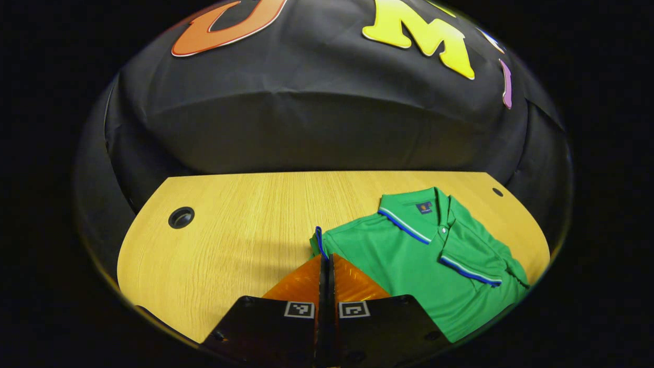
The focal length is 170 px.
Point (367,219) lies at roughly 23.2 cm from the camera.
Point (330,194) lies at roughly 27.7 cm from the camera.
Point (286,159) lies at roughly 31.7 cm from the camera.
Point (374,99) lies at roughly 26.1 cm from the camera.
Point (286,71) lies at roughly 21.5 cm from the camera.
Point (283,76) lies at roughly 22.0 cm from the camera.
